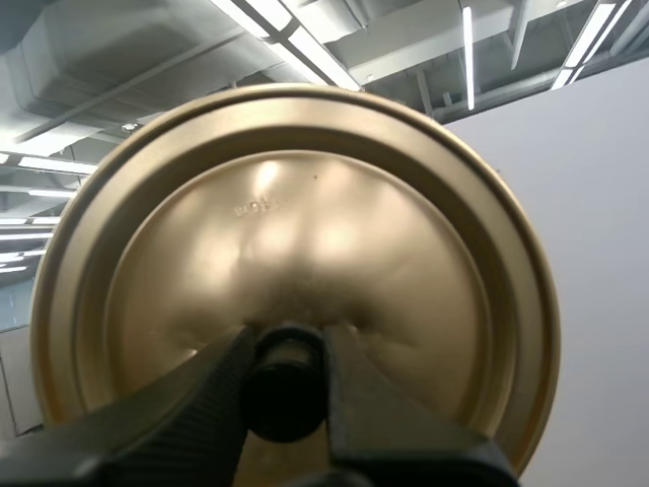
> From where this photo was taken, how far away is the lid at (305, 224)? (in m) Just the number.
0.14
> Which is at less depth: point (277, 123) or point (32, 146)?
point (277, 123)
> what is distance between point (32, 146) and the lid at (305, 224)
(in m) Just the number.
5.21
> Tell me how far into the scene point (38, 154) sits, measured from the camera. (in m) Just the number.
4.35
> Guess how far point (59, 158) is from the lens. (in m) Just the number.
4.62
